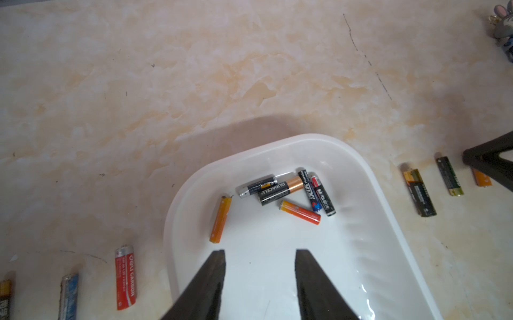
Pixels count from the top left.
Q: How far should the end effector advance along its axis to be level with the red battery at pixel (125, 263) (m)? Reply in plain English.
A: 0.044 meters or so.
Q: How far should the end effector advance along its axis to be level with the grey battery at pixel (268, 181) (m)? Reply in plain English.
A: 0.098 meters or so.
Q: How far should the end effector advance along its axis to be level with the small orange battery at pixel (287, 207) (m)? Reply in plain English.
A: 0.082 meters or so.
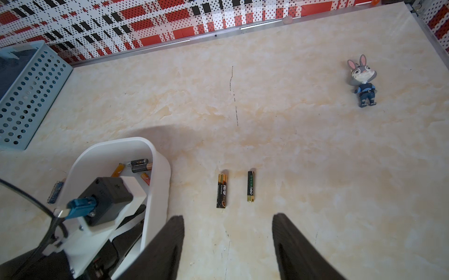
Q: How far should the end effector advance along its axis to be level with the rabbit figurine (m)? Reply in plain English.
A: 0.211 meters or so.
